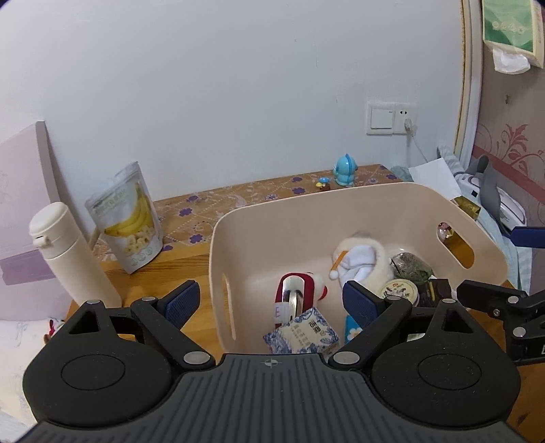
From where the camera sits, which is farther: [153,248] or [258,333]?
[153,248]

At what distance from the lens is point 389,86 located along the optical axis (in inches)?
20.97

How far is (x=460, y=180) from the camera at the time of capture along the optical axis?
50.8cm

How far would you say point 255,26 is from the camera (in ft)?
1.327

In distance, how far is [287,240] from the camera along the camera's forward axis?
31.9cm

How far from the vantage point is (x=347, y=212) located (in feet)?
1.038

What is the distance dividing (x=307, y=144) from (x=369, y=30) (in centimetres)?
33.8

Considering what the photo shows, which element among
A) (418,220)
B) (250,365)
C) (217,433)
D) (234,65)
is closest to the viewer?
(217,433)

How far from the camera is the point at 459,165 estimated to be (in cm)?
64.9

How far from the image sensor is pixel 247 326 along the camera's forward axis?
0.900 feet

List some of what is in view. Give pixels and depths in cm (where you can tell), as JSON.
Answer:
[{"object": "beige plastic bin", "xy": [307, 194]}, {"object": "red-and-white plush", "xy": [307, 283], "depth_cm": 27.9}, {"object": "banana-chip pouch", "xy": [129, 218], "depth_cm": 36.1}, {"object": "blue figurine", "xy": [346, 170], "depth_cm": 53.4}, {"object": "blue-patterned tissue pack", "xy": [301, 336], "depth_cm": 23.0}, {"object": "white bottle", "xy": [68, 252], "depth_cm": 22.6}]

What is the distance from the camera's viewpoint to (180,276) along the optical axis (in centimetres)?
37.2

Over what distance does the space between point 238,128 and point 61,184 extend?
0.477m

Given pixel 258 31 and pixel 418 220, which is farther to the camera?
pixel 258 31

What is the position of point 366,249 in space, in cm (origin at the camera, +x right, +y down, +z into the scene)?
(12.3, 3.5, 31.2)

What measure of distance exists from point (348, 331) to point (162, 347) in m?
0.239

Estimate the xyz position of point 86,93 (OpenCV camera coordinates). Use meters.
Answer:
(-0.401, -0.281, 0.387)

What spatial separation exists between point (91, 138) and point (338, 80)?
58.4 cm
